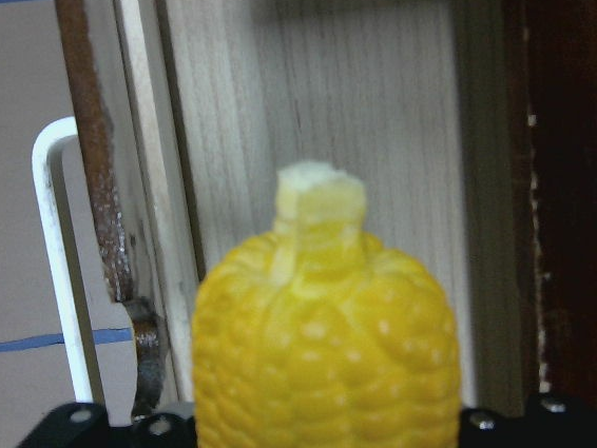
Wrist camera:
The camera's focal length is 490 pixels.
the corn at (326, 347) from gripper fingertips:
0.075 meters.
